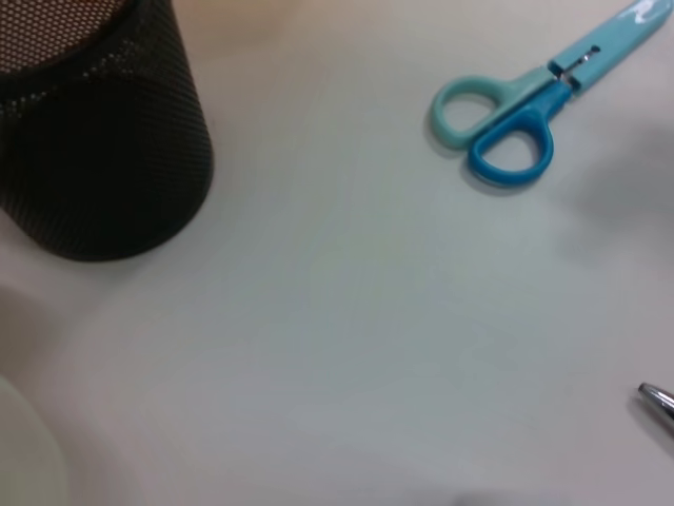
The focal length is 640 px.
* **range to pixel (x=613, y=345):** 23 centimetres.
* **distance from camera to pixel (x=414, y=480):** 21 centimetres.
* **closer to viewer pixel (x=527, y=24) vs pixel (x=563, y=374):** Pixel (x=563, y=374).
